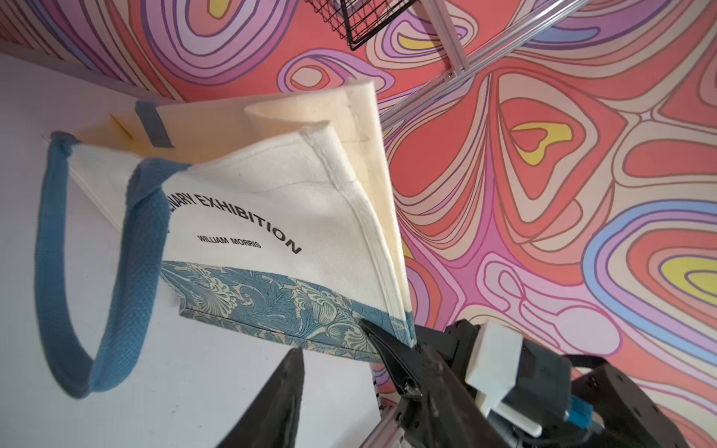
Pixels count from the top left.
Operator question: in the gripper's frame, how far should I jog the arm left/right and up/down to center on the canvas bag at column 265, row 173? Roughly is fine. 5 cm left; 5 cm up
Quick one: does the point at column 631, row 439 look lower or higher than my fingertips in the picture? lower
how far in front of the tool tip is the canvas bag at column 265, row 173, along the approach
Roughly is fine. roughly 6 cm
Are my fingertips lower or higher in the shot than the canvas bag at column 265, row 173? lower
